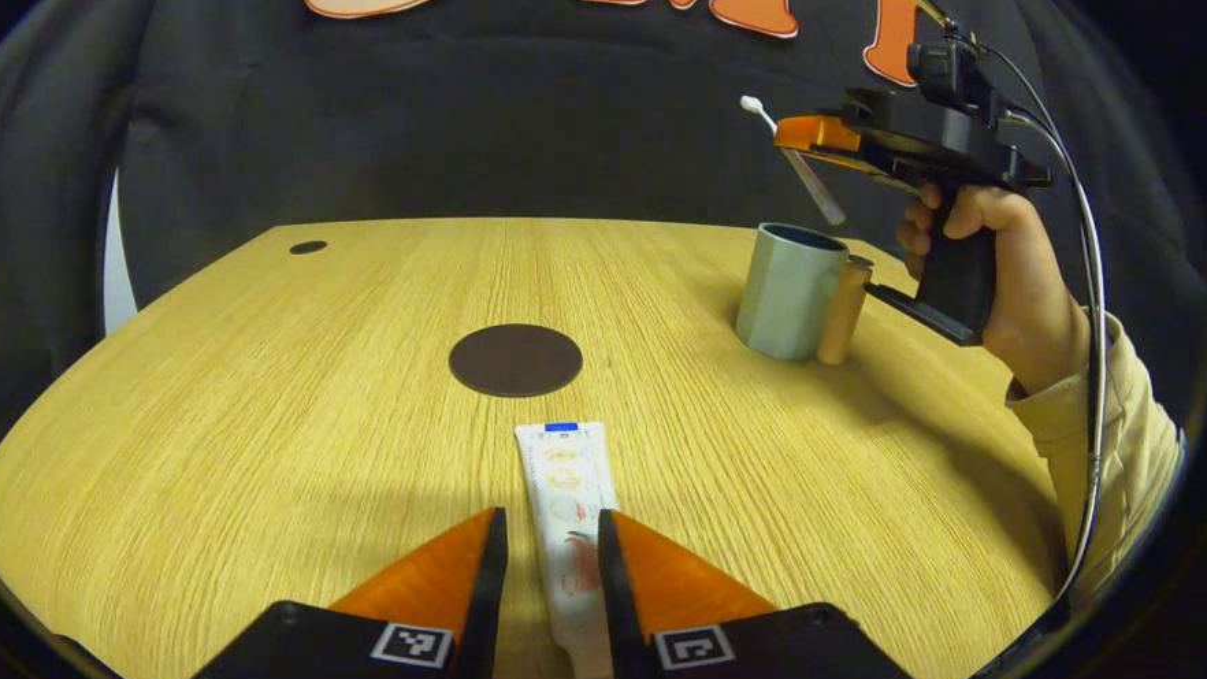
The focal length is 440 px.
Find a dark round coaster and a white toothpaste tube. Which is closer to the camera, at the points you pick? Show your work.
Dark round coaster: at (515, 359), depth: about 31.9 cm
White toothpaste tube: at (569, 482), depth: about 19.8 cm
Compare the depths: 19.8 < 31.9
Closer: white toothpaste tube
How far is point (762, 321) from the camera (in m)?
0.329
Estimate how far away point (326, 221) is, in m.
0.624
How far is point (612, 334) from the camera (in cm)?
35.9
